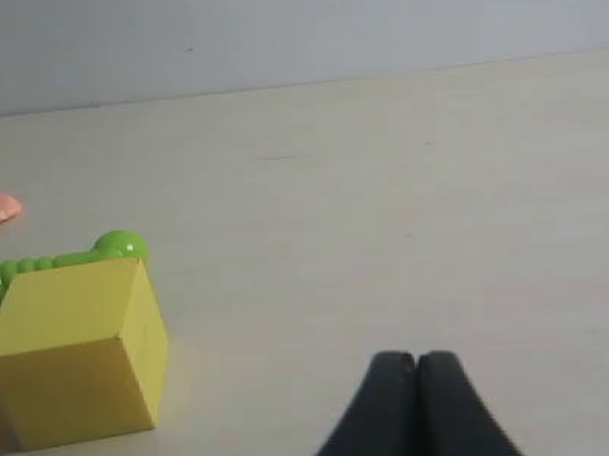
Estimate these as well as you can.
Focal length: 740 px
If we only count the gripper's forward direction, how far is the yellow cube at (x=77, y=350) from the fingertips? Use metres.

0.180 metres from the fingertips.

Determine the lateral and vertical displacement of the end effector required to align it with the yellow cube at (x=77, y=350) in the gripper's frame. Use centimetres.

Move 14.3 centimetres left and 10.0 centimetres down.

